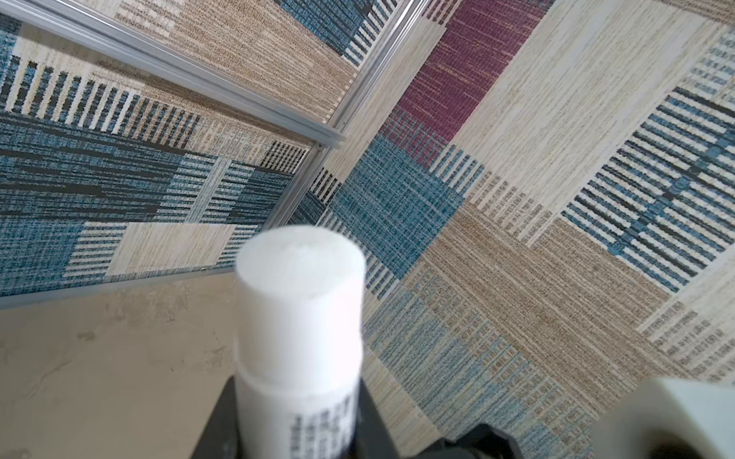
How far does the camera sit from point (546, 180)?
0.64 metres

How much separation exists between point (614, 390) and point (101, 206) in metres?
0.79

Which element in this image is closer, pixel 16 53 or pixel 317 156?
pixel 16 53

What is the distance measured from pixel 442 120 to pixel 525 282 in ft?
0.96

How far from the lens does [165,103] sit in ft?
1.48

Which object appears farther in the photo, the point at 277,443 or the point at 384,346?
the point at 384,346

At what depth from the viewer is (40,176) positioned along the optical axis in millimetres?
380

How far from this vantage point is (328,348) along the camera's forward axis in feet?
0.21

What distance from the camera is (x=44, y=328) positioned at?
42.3 cm

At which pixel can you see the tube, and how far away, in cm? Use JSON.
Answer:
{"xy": [299, 354], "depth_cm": 6.1}

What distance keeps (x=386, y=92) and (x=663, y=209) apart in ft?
1.51

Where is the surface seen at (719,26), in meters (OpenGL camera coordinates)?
(0.452, 0.254, -0.553)

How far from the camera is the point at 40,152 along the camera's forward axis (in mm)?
363

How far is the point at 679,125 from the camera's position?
1.882 feet

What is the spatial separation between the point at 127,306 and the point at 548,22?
0.82 meters

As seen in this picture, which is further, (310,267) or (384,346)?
(384,346)

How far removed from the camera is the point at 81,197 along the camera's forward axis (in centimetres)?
43.8

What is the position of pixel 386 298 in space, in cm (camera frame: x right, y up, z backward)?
(2.9, -12.5, -75.4)
